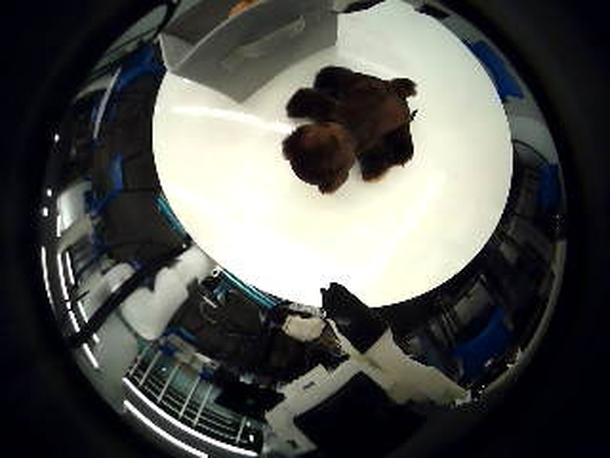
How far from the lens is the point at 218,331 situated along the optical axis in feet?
6.639

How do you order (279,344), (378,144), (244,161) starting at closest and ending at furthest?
(378,144), (244,161), (279,344)

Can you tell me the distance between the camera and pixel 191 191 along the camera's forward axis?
0.291m

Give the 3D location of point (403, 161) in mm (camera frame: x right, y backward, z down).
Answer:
(157, -184, -101)

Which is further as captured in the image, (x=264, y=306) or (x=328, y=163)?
(x=264, y=306)

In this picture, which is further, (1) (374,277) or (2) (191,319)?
(2) (191,319)

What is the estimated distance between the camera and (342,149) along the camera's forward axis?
5.81 inches

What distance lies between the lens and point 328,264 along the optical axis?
0.995 ft

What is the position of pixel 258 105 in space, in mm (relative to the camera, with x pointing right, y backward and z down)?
(-80, -208, -219)

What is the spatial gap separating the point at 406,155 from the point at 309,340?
1583 mm

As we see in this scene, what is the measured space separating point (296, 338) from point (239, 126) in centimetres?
160.2

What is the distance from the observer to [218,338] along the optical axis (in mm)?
1940

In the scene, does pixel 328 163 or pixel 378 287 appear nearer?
pixel 328 163

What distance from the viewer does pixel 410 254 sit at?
265mm

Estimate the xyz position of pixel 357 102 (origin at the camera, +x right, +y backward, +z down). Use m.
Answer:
(0.066, -0.131, -0.148)

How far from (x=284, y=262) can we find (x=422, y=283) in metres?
0.356

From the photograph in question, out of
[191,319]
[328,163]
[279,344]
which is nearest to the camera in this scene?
[328,163]

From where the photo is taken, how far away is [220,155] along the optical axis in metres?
0.251

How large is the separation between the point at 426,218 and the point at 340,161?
225 mm

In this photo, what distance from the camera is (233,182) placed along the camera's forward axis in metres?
0.269

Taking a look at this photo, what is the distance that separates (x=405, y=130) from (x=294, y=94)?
0.173 metres

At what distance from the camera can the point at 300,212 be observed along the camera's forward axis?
10.68 inches

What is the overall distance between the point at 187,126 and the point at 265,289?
0.454 meters
